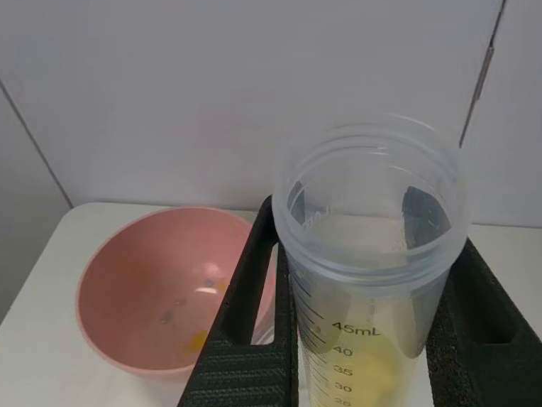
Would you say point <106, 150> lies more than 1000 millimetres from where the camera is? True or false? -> False.
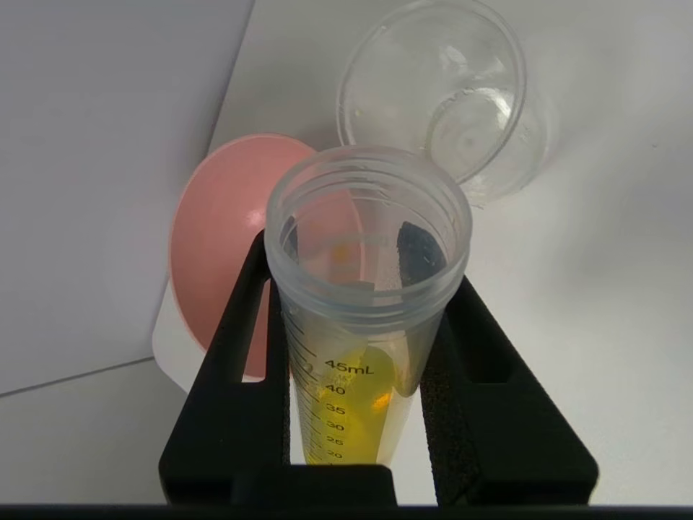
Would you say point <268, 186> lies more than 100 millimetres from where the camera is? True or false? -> True.
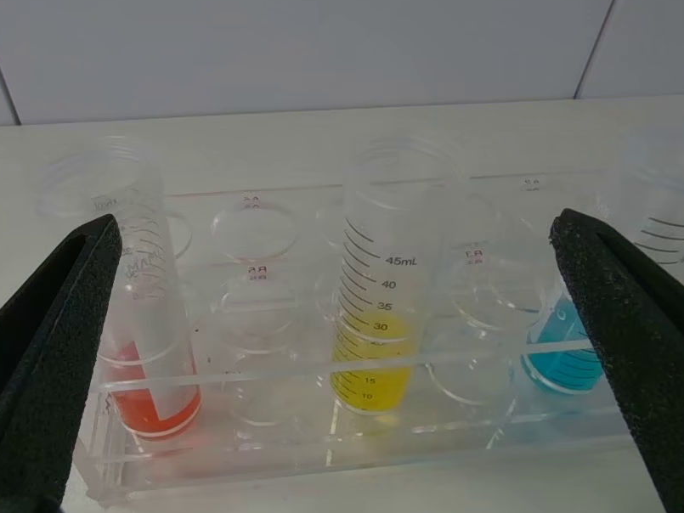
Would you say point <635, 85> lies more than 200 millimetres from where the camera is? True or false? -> True.
